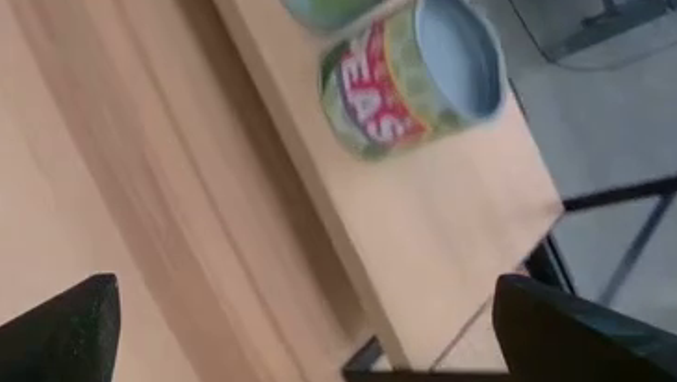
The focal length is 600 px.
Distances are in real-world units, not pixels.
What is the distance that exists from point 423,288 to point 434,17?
0.13 metres

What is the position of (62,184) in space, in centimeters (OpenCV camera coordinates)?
(-11.1, -0.3, 22.8)

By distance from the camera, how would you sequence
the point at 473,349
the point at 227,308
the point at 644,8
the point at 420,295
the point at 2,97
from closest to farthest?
the point at 2,97 < the point at 227,308 < the point at 420,295 < the point at 473,349 < the point at 644,8

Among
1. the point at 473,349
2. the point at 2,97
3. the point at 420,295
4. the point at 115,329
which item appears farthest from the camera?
the point at 473,349

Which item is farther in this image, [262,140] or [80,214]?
[262,140]

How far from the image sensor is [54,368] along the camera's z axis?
2.91 inches

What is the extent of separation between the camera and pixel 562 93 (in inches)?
102.01

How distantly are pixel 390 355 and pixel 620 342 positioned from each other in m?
0.22

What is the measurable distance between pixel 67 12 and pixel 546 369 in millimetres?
238

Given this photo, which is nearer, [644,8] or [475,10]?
[475,10]

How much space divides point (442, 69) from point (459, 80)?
0.01 metres

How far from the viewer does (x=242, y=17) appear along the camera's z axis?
0.854 ft

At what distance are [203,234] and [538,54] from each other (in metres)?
2.47

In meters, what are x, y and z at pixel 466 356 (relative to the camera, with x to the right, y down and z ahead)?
(0.066, 0.088, 0.327)

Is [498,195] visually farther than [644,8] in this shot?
No

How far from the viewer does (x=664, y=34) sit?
3.56 m

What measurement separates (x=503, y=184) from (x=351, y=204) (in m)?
0.13

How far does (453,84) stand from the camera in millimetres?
264

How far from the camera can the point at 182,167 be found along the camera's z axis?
270 millimetres

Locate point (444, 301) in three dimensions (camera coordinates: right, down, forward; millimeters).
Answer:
(52, 55, 311)

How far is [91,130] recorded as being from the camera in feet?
0.80

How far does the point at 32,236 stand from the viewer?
0.704ft

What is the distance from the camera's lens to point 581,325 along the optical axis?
0.287 ft
